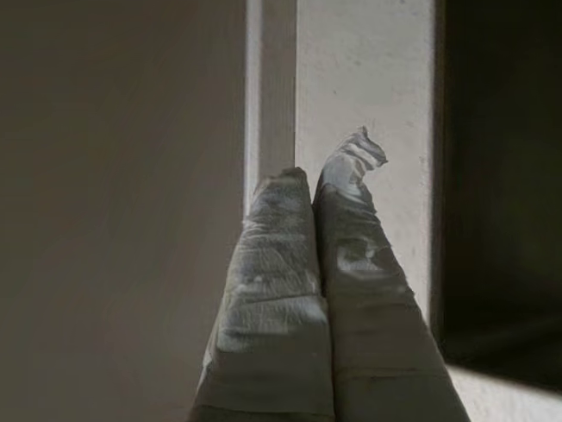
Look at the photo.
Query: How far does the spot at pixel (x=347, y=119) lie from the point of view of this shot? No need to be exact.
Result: about 44 centimeters
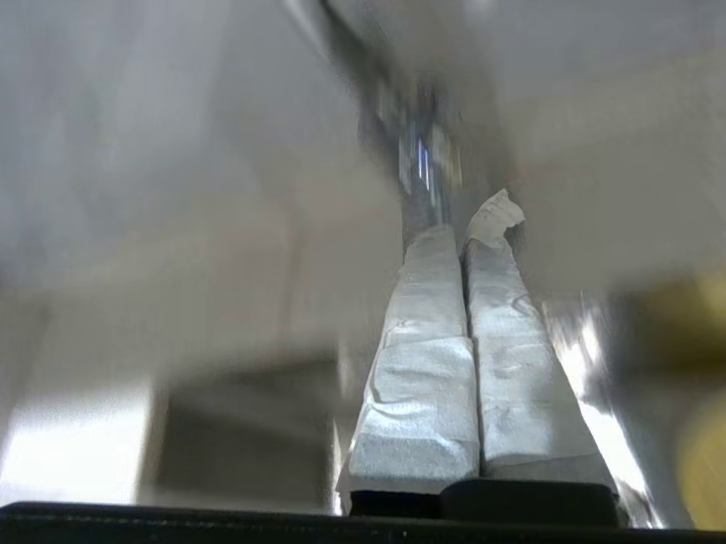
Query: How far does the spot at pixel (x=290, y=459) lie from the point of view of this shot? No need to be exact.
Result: about 47 centimeters
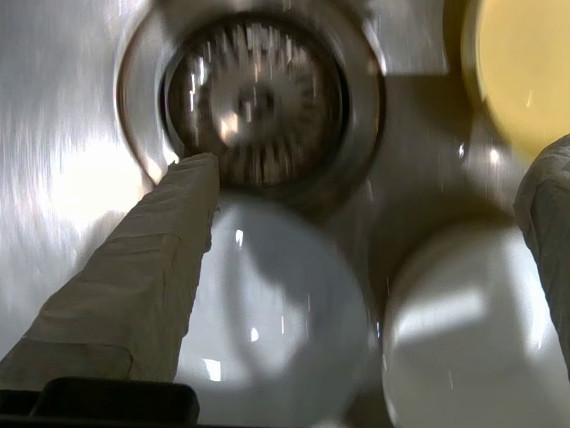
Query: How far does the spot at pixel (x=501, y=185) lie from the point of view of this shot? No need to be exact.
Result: about 22 centimeters
